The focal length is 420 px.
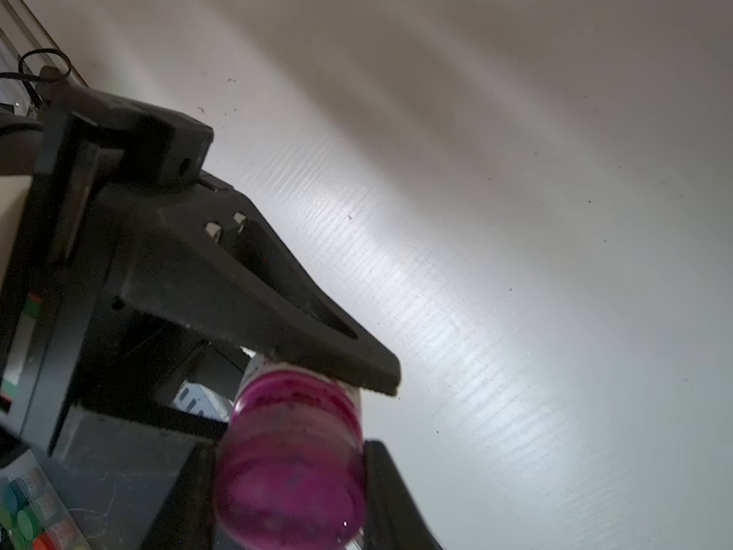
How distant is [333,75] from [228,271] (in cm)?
18.6

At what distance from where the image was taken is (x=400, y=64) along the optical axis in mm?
232

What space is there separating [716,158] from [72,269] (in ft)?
0.801

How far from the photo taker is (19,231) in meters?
0.084

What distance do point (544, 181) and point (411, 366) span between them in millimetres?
120

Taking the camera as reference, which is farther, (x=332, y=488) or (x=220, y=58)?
(x=220, y=58)

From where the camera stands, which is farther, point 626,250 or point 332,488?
point 626,250

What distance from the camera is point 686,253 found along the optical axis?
21.3 centimetres

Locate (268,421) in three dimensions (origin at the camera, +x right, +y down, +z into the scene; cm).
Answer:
(-2.2, 2.9, 9.0)

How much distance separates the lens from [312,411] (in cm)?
9.4

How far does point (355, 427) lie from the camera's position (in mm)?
103

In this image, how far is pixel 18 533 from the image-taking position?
43.9 centimetres

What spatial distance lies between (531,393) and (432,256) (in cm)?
8.2

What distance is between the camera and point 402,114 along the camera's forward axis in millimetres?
237

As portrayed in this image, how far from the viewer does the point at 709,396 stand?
0.224 meters

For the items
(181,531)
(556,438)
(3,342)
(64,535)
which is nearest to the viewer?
(181,531)

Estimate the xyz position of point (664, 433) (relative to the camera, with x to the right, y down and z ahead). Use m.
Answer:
(0.133, 0.067, 0.233)

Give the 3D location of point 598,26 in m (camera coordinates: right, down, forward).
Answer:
(0.101, -0.105, 0.203)

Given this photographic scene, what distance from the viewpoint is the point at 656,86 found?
0.202 m

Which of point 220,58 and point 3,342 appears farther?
point 220,58

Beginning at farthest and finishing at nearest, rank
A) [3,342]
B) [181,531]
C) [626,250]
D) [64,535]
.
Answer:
[64,535]
[626,250]
[3,342]
[181,531]

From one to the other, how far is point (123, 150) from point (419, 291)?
18.7 centimetres

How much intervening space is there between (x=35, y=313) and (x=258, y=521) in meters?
0.069
